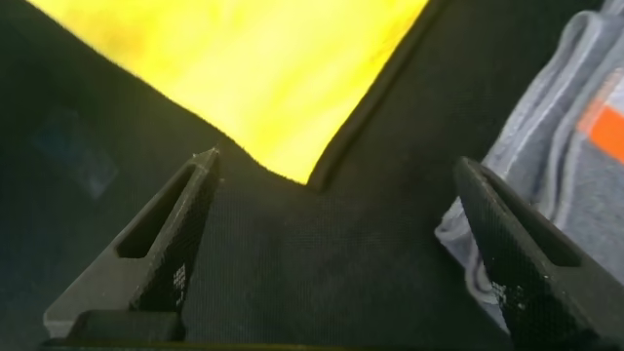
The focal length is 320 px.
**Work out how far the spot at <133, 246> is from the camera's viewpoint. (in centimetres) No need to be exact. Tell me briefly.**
In camera coordinates, the spot at <133, 246> has a depth of 8 cm.

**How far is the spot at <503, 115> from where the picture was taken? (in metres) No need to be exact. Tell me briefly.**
From the viewpoint of this photo, the spot at <503, 115> is 0.19 m away.

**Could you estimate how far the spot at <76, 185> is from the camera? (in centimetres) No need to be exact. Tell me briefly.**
Seen from the camera, the spot at <76, 185> lies at a depth of 20 cm.

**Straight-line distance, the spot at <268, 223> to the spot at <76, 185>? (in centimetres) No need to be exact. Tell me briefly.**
As the crow flies, the spot at <268, 223> to the spot at <76, 185> is 13 cm.

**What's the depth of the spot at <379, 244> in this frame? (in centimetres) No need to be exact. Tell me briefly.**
In this image, the depth of the spot at <379, 244> is roughly 19 cm.

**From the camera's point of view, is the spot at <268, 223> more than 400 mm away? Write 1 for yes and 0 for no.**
0

